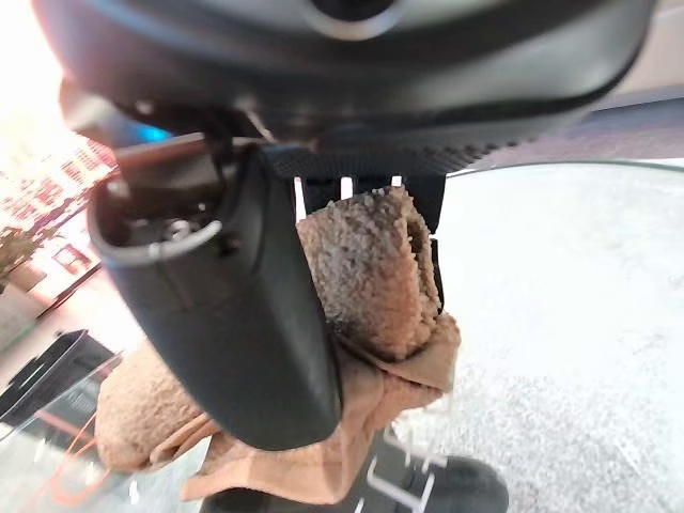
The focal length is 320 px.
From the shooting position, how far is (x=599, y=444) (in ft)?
1.243

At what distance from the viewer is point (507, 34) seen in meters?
0.041

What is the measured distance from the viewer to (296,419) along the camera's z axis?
0.271ft

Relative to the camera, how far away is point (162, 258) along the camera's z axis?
0.164ft

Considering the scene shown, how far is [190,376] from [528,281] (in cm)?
65.3

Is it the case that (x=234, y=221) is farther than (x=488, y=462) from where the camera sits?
No

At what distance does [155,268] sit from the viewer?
50mm

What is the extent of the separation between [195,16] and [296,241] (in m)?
0.041

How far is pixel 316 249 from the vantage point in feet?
0.335

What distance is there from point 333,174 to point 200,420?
100 millimetres

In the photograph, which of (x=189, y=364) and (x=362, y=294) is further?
(x=362, y=294)

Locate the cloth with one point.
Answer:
(369,278)

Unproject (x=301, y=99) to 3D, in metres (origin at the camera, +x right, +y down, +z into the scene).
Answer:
(-0.005, -0.023, 0.045)

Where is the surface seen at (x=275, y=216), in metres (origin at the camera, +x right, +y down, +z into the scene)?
(-0.012, -0.009, 0.060)

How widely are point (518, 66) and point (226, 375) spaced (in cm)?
7.4

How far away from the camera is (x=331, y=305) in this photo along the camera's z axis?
0.333ft

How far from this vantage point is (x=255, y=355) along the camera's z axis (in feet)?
0.219

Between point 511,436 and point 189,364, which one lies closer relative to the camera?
point 189,364
